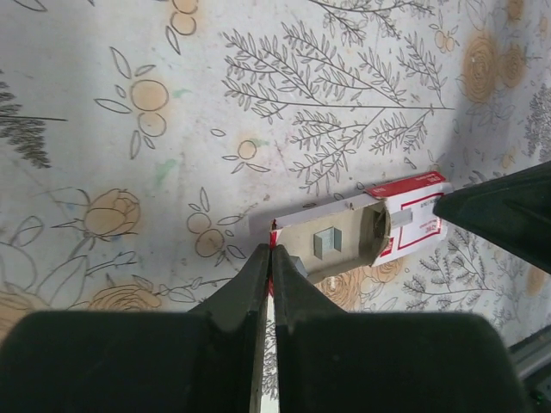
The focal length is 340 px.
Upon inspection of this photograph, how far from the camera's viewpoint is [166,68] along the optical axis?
0.393 ft

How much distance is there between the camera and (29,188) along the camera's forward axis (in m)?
0.105

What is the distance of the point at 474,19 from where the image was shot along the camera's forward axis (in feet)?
0.679

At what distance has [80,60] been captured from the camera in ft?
0.348

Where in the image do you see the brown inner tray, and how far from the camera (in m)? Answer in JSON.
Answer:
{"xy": [297, 234], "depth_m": 0.161}

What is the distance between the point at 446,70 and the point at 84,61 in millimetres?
193

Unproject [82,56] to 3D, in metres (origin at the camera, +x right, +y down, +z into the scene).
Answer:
(-0.062, -0.050, 0.106)

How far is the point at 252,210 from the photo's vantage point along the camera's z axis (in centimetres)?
14.7

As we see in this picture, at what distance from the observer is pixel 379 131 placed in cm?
18.0

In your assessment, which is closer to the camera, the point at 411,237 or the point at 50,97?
the point at 50,97

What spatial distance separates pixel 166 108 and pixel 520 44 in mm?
260

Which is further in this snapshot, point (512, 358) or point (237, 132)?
point (512, 358)

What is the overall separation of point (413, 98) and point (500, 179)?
68mm

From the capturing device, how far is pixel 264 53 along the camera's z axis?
13.8 cm

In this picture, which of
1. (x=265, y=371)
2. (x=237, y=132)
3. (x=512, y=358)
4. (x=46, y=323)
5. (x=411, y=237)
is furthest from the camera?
(x=512, y=358)

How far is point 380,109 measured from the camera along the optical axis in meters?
0.178

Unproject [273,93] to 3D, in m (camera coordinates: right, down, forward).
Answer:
(-0.002, -0.051, 0.143)

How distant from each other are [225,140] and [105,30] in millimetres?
54
